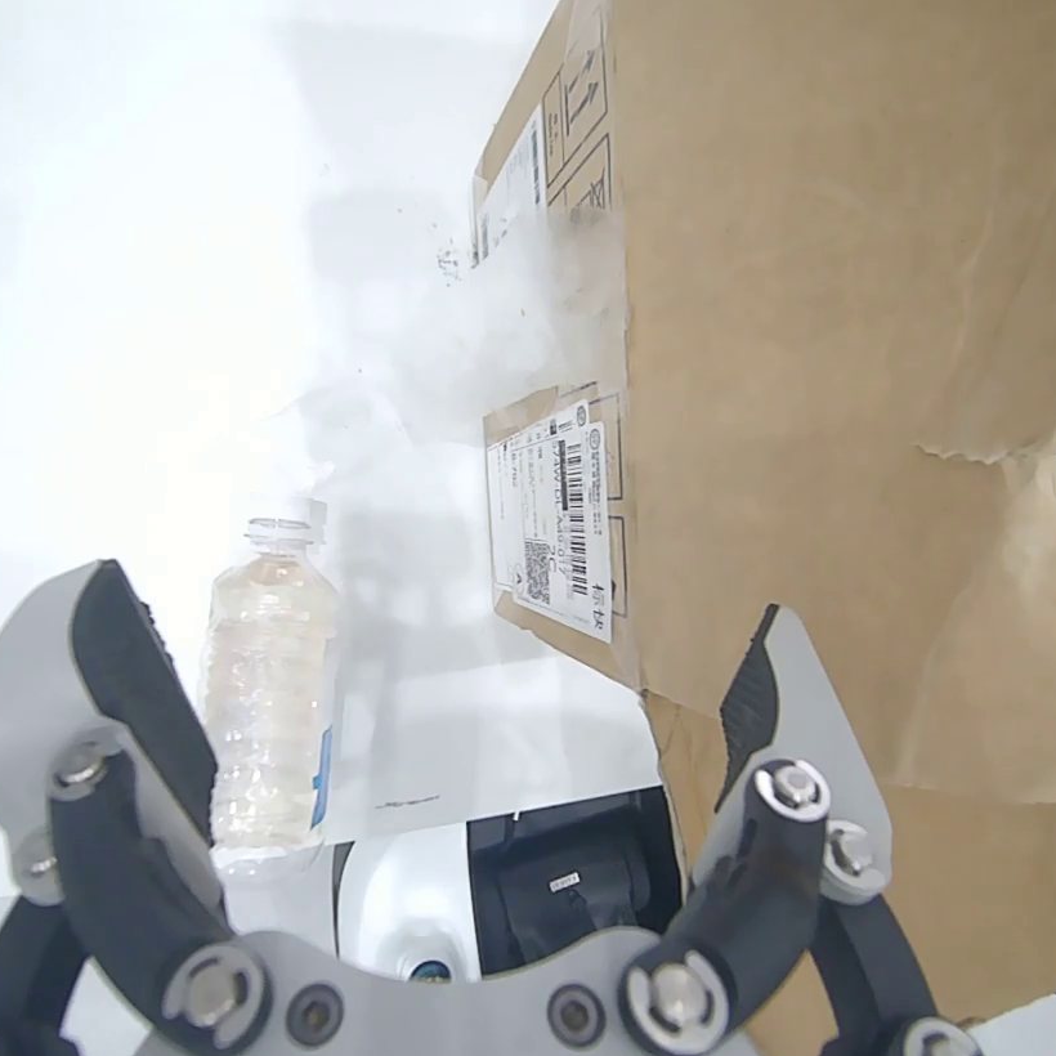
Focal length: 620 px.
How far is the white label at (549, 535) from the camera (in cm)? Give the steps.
Physical size ≈ 8.4 cm
Endpoints: (545, 420), (553, 618)
Apparent size = √((553 - 545)² + (618 - 420)²) = 198 px
Distance from the camera = focal length · physical size / apparent size = 620 · 8.4 / 198 = 26.3 cm
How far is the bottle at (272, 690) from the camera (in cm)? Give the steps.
Physical size ≈ 7.0 cm
Endpoints: (205, 687), (332, 694)
Apparent size = √((332 - 205)² + (694 - 687)²) = 127 px
Distance from the camera = focal length · physical size / apparent size = 620 · 7.0 / 127 = 34.2 cm
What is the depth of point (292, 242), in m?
0.361
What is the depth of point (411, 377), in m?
0.381
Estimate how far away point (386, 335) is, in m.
0.377
